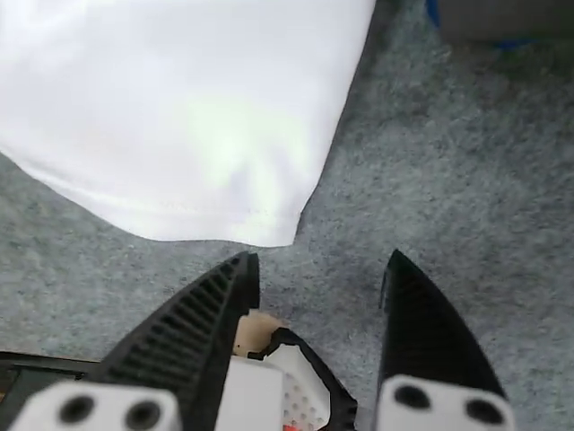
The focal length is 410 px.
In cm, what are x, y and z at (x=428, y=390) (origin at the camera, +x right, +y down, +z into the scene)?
(2.7, 3.3, 7.6)

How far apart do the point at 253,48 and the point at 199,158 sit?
46 mm

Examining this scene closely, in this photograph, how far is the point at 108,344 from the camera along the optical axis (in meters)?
0.23

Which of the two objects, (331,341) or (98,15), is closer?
(98,15)

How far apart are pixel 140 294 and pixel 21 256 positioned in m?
0.06

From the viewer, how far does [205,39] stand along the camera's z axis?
130 mm

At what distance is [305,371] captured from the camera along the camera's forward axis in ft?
0.67

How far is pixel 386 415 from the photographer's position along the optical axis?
72 millimetres

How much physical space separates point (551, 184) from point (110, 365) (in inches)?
6.06

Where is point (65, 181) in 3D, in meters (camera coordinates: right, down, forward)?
(-0.088, -0.012, 0.167)

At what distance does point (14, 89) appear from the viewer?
0.15 metres

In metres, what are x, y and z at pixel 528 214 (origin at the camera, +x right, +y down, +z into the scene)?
(0.094, 0.001, 0.157)

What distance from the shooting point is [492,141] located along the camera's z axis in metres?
0.14

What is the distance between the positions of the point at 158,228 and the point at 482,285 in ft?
0.47

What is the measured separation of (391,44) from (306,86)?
0.03 meters

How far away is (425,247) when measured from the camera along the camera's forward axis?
0.17m

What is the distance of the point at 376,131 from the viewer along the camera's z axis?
14.3 centimetres

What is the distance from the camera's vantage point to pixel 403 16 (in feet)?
0.40

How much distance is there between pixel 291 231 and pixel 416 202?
0.168 ft

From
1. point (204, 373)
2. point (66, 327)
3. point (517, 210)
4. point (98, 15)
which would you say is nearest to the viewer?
point (204, 373)

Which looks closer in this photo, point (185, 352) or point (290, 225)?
point (185, 352)

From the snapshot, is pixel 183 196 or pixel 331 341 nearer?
pixel 183 196

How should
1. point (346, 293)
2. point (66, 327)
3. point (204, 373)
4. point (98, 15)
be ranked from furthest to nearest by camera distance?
point (66, 327) > point (346, 293) > point (98, 15) > point (204, 373)
